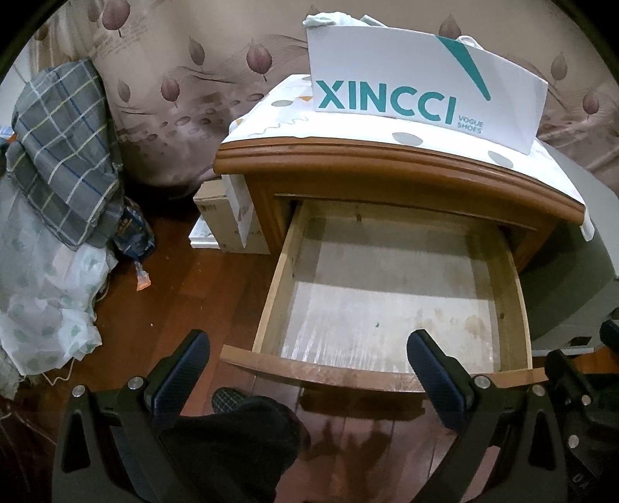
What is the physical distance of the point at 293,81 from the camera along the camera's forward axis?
37.4 cm

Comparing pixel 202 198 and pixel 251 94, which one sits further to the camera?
pixel 202 198

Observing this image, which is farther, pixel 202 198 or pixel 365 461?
pixel 202 198

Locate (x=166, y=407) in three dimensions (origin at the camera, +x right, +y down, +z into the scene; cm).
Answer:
(-4.9, 5.0, 6.1)

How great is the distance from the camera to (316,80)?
0.719 feet

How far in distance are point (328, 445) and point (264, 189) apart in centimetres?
53.6

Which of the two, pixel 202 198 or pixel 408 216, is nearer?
pixel 408 216

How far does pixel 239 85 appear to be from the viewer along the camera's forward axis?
1.500ft

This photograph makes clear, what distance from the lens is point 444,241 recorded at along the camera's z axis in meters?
0.394

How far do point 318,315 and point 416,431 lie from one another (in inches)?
15.73

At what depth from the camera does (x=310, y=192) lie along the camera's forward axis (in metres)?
0.275

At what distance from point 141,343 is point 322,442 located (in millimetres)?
622

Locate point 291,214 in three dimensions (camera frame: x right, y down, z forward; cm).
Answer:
(-2.8, -7.6, 37.4)

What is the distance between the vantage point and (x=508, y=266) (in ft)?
0.923

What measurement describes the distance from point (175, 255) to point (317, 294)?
691 millimetres

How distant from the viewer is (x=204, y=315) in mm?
654

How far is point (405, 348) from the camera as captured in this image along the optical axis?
0.302 meters

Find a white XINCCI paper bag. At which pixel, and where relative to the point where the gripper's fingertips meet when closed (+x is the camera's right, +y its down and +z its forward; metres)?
(425, 85), offset (0.127, -0.228, 0.052)
